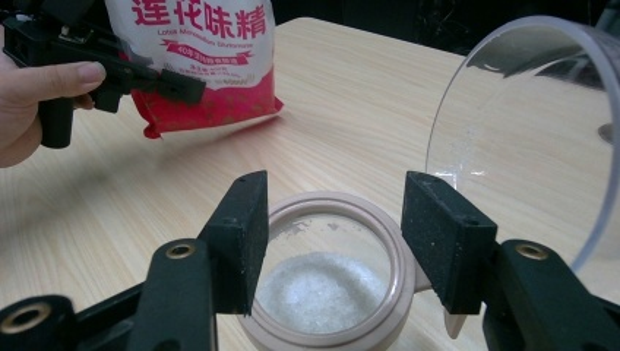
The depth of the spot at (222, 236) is 7.0 centimeters.
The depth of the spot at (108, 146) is 36.7 centimeters.
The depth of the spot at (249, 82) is 30.9 centimeters.
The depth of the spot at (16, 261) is 26.0 centimeters.
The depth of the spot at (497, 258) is 6.8 centimeters.
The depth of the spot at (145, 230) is 27.3 centimeters.
